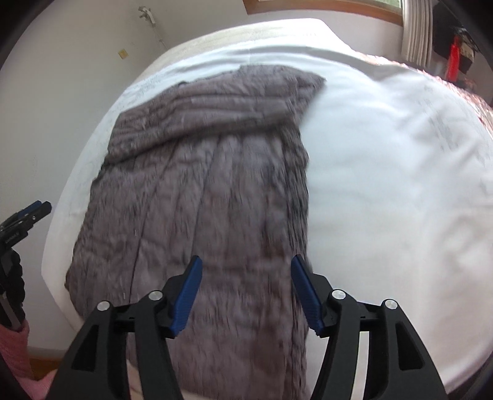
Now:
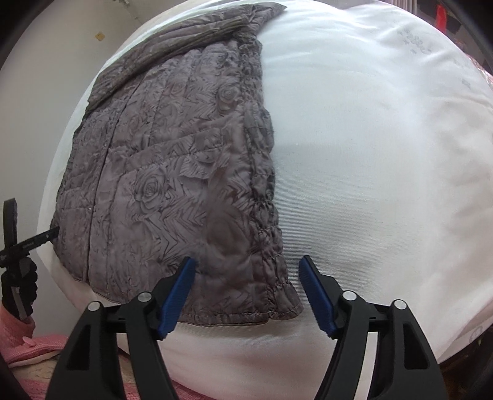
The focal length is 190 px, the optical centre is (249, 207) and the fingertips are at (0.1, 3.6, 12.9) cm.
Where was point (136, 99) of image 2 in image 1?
[170, 192]
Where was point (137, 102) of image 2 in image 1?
[171, 198]
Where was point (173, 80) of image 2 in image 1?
[213, 187]
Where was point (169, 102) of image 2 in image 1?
[211, 220]
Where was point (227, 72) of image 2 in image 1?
[275, 200]
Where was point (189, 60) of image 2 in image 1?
[230, 158]
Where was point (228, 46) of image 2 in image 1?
[272, 150]
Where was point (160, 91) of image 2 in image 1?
[198, 196]
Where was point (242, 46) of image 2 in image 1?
[288, 157]
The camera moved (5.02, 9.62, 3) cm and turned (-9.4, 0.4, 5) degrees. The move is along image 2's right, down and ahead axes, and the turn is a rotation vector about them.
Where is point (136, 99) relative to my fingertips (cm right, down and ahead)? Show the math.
In image 1: (170, 192)
Lens distortion: too large to triangulate
Estimated depth: about 20.7 cm
Right of the camera: about -16.5 cm
Down from the camera: about -15.9 cm
Offset = (right, down, depth) - fingertips = (-16.5, -15.9, 20.7) - (0.1, 3.6, 12.9) = (-16.6, -19.5, 7.8) cm
Between the fingers? no
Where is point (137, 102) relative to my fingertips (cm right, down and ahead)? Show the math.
In image 1: (171, 198)
Lens distortion: too large to triangulate
Estimated depth: about 20.3 cm
Right of the camera: about -15.8 cm
Down from the camera: about -14.9 cm
Offset = (right, down, depth) - fingertips = (-15.8, -14.9, 20.3) - (0.1, 3.6, 12.9) = (-15.9, -18.5, 7.4) cm
Between the fingers? no
